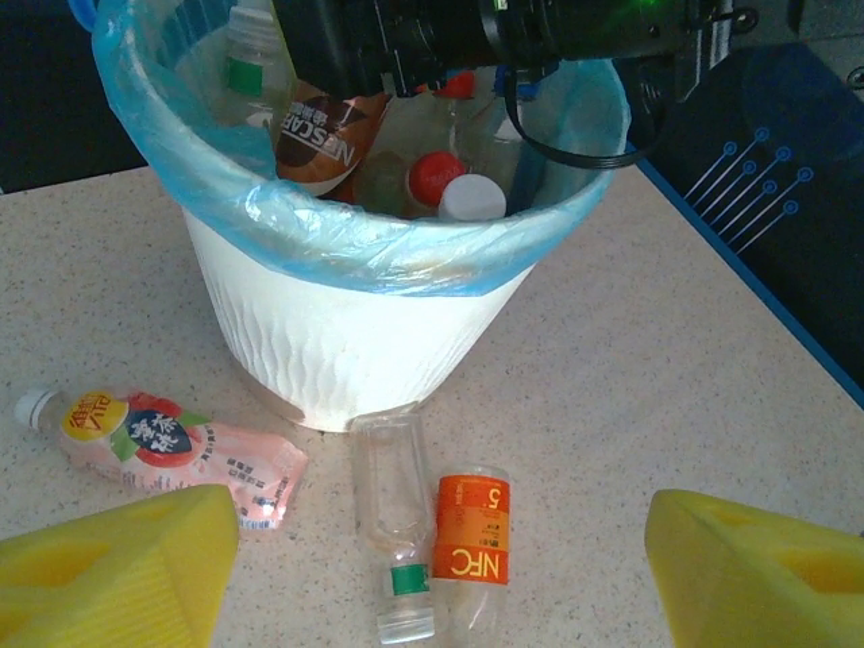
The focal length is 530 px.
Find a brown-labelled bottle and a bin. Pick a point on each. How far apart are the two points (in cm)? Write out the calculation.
Brown-labelled bottle: at (321, 135), depth ≈ 30.8 cm
Bin: at (351, 338), depth ≈ 29.9 cm
Offset in the image plane ≈ 12.0 cm
Depth offset = 30.8 − 29.9 = 0.9 cm
Total distance = √(offset in the image plane² + depth offset²) = √(12.0² + 0.9²) = 12.0 cm
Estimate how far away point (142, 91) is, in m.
0.215
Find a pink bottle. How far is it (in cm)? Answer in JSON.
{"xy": [162, 446], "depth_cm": 36.5}
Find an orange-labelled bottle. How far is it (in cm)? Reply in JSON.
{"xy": [470, 533], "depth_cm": 38.9}
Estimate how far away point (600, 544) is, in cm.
46.9
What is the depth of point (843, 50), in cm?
14.8
